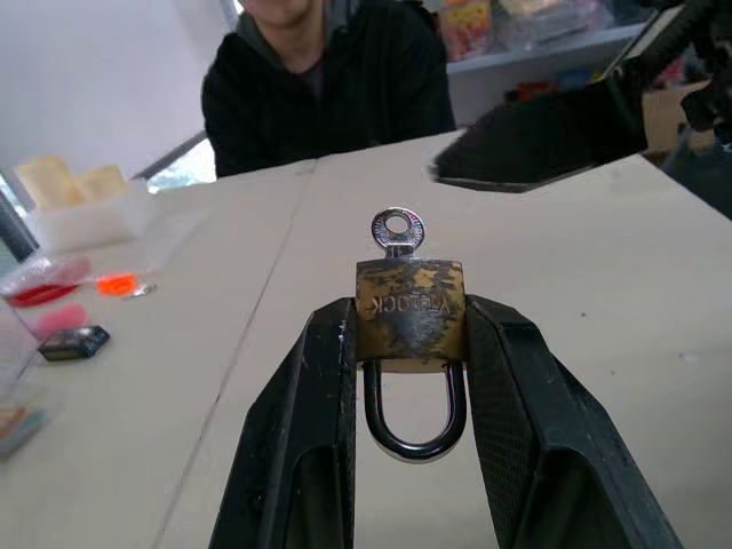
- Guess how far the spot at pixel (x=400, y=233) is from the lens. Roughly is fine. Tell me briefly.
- The spot at pixel (x=400, y=233) is at a depth of 11 cm.
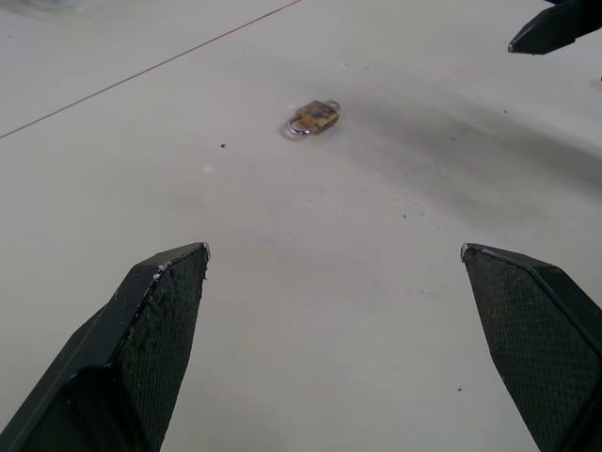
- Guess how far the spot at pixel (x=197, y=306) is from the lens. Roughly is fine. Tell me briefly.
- The spot at pixel (x=197, y=306) is at a depth of 9 cm.
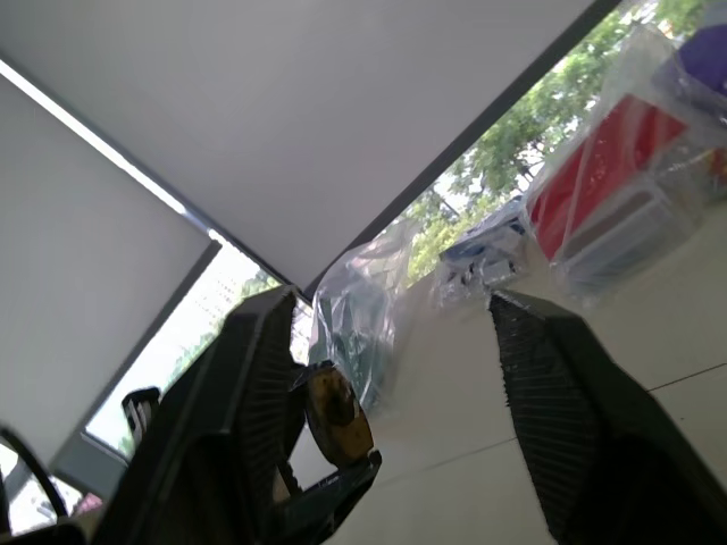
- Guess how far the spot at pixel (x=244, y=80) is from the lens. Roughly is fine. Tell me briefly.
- The spot at pixel (x=244, y=80) is at a depth of 80 cm.
